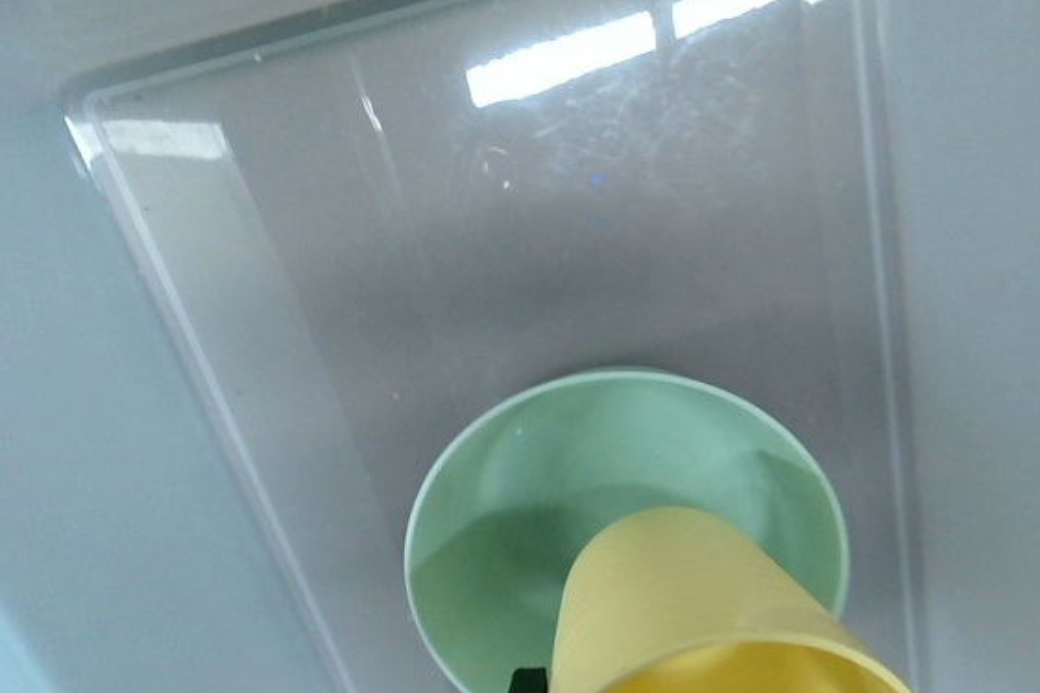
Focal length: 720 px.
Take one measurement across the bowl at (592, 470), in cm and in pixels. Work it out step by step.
True size ≈ 11.7 cm
Edges: (406, 582), (816, 463)
Size in pixels = √((816 - 406)² + (582 - 463)²) = 427 px
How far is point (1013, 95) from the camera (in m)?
0.152
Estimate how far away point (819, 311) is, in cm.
21.0
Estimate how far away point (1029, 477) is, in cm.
17.7
